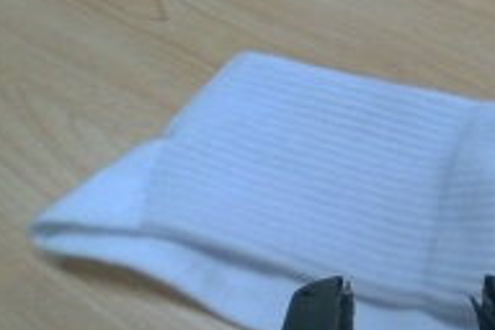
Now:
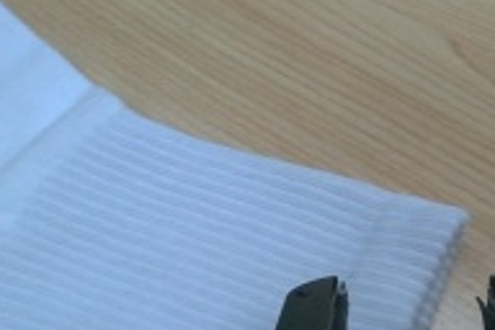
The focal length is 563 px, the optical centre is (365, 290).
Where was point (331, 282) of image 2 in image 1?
on the gripper
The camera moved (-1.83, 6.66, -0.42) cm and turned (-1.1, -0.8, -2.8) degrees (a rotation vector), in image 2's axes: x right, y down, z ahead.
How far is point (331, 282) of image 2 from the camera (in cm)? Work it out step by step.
Same point in image 1: it moves with the camera, so can't triangulate
Depth by eye ≈ 9.9 cm
